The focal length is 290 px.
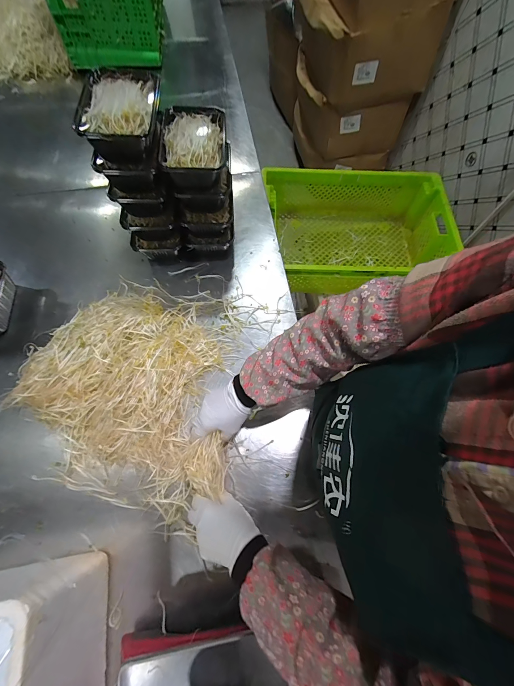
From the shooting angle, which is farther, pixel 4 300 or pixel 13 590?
pixel 4 300

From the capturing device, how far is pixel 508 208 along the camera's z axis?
1.143 metres

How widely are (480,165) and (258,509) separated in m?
1.619

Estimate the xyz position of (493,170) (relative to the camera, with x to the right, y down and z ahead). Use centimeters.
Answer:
(101.2, -73.5, 117.9)

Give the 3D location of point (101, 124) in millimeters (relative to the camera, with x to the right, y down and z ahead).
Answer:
(-254, -360, 469)

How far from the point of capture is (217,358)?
635 millimetres

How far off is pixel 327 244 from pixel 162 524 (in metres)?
0.973

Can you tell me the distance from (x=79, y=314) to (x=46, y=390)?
0.637 feet

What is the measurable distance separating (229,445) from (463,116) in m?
1.767

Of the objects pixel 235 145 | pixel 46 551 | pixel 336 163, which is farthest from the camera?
pixel 336 163

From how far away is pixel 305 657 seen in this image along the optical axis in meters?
0.307

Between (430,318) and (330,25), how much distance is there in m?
1.543

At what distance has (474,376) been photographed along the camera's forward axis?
226mm

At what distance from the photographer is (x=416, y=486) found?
25.3cm

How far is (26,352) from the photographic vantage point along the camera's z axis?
25.63 inches

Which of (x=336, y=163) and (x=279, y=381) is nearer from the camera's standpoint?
(x=279, y=381)

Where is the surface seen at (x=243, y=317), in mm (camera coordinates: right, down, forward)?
(-31, -61, 680)

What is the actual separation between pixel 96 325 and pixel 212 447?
1.111 ft

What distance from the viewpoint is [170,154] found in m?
0.532

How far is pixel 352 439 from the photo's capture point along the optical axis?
0.326 metres

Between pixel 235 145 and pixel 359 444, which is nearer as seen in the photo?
pixel 359 444

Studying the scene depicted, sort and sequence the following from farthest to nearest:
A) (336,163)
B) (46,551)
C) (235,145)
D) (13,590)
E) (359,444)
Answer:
(336,163) > (235,145) > (46,551) > (13,590) > (359,444)

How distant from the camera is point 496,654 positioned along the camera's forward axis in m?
0.179
